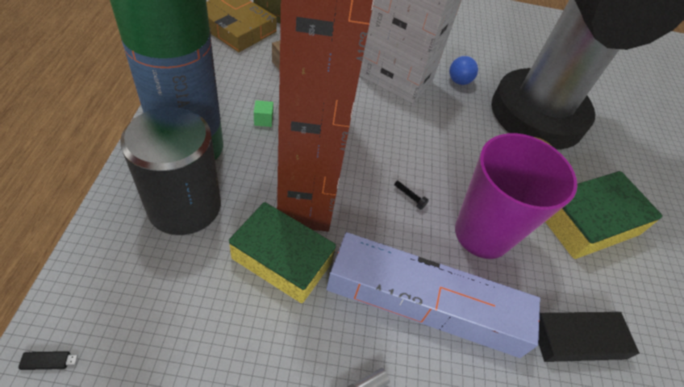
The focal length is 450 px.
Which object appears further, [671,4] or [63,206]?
[63,206]

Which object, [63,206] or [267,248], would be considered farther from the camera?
[63,206]

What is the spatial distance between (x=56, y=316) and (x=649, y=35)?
634 mm

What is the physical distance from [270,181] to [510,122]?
322mm

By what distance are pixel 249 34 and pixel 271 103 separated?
143 mm

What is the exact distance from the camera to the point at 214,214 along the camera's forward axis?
462 mm

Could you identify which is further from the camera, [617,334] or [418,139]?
[418,139]

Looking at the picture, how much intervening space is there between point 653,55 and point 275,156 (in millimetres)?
681

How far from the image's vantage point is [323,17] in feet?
0.925

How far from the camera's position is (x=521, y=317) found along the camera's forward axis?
408 mm

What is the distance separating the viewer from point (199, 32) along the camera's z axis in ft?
1.279

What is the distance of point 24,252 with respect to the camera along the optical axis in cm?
126.7

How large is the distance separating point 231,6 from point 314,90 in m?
0.408

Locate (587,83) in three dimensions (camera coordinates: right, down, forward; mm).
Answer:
(293, -131, 543)

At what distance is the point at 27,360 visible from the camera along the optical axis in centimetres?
36.4

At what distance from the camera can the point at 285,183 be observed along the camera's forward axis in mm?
417

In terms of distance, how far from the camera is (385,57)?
0.594 m

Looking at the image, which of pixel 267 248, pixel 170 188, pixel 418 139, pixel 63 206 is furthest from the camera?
pixel 63 206

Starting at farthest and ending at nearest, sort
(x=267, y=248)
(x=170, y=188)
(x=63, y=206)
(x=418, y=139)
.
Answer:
(x=63, y=206), (x=418, y=139), (x=267, y=248), (x=170, y=188)

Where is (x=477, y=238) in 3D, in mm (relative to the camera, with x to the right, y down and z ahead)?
(137, 45, 459)

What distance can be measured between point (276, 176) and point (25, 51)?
1763mm

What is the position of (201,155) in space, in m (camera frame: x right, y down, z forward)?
(-0.119, -0.032, 0.385)

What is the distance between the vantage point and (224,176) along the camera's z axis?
50.6cm
